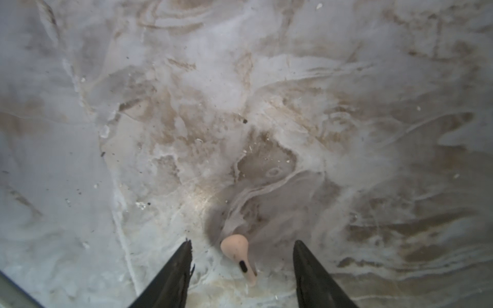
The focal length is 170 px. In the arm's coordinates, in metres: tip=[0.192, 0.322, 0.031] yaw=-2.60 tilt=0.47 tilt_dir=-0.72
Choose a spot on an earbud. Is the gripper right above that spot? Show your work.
Earbud: at (234, 249)
Spot straight below the gripper: (244, 237)
Offset right in the image ≈ -0.006 m
Offset up in the image ≈ -0.006 m
Image right, in the arm's axes = (cos(yaw), sin(yaw)) = (cos(-2.60), sin(-2.60)) = (-0.857, -0.516)
Image up, in the arm's axes = (-sin(yaw), cos(yaw)) = (0.516, -0.857)
Move = offset right · image right + offset up · image up = -0.006 · (-0.857, -0.516) + (-0.006) · (0.516, -0.857) = (0.002, 0.008) m
Target = tip + move = (0.192, 0.322) + (0.002, 0.008) = (0.194, 0.330) m
Length of the move = √(0.002² + 0.008²) = 0.008 m
Lined up (within 0.02 m)? 0.008 < 0.02, so yes
